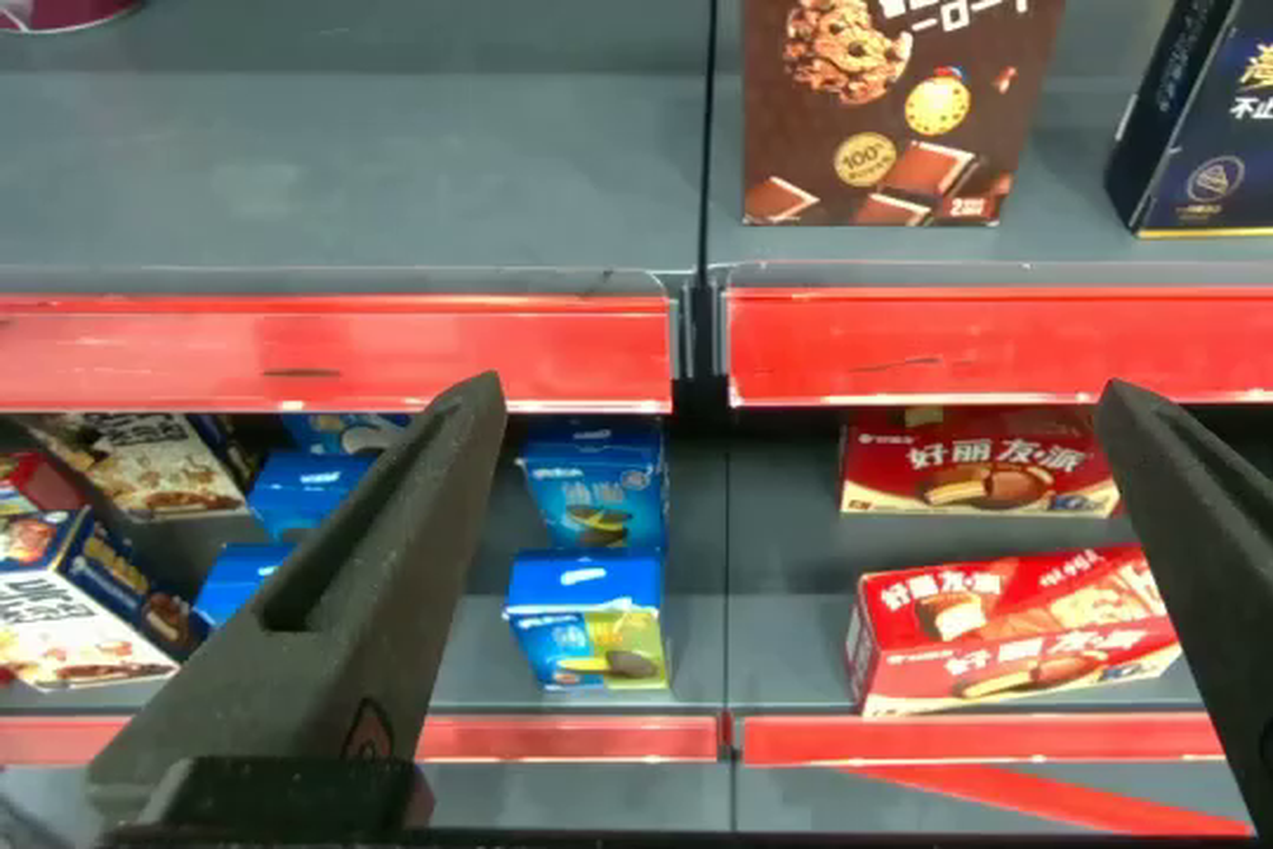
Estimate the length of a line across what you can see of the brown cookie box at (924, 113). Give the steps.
Actual size ≈ 8.9 cm
Edge pixels: (746, 113), (1031, 113)
Size in pixels = 1031 - 746 = 285 px
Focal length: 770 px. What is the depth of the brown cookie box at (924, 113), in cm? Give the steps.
Distance = focal length * actual size / size in pixels = 770 * 8.9 / 285 = 24.0 cm
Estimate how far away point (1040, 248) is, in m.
0.265
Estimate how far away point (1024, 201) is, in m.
0.282
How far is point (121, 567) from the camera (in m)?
0.505
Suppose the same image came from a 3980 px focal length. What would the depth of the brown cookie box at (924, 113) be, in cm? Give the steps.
Distance = focal length * actual size / size in pixels = 3980 * 8.9 / 285 = 124.3 cm
